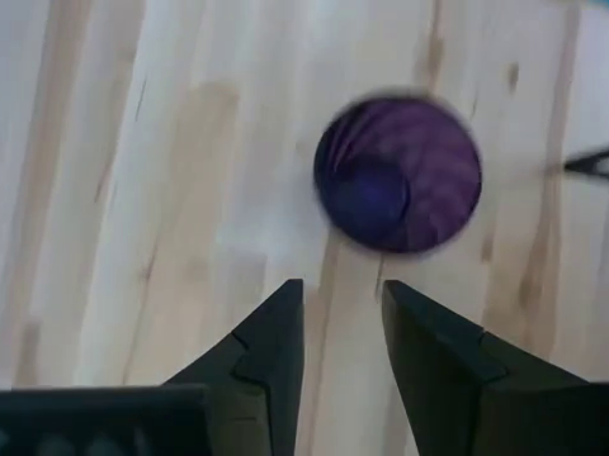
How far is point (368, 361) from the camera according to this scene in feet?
1.061

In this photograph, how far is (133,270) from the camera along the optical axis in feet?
1.073

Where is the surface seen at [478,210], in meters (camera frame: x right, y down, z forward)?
(0.141, -0.014, 0.330)

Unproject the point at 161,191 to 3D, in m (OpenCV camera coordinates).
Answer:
(-0.113, -0.029, 0.330)

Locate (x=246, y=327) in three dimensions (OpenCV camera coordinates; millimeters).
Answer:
(-11, 18, 77)

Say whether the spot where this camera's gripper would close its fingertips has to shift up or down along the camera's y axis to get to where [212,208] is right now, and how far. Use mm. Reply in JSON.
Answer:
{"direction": "up", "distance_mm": 34}

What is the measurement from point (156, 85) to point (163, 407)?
1.125 feet

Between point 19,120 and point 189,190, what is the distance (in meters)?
0.148

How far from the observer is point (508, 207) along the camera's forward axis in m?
0.330

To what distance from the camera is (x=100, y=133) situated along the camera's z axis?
1.089 ft

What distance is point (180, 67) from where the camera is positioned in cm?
33.4

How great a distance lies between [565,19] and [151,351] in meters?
0.432

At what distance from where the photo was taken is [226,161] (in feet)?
1.086

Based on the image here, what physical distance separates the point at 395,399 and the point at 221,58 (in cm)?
30.5

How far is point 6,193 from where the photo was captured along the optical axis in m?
0.330

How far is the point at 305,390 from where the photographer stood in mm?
322

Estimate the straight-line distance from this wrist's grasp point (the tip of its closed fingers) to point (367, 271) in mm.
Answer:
222

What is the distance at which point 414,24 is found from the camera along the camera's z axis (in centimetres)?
33.7

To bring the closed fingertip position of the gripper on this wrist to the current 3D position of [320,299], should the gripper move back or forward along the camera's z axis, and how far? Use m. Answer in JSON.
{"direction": "forward", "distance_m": 0.217}

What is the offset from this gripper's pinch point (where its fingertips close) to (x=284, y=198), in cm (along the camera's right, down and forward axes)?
(-2.8, -4.2, 22.1)

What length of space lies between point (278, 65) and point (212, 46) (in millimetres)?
56

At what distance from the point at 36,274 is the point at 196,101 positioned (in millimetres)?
186
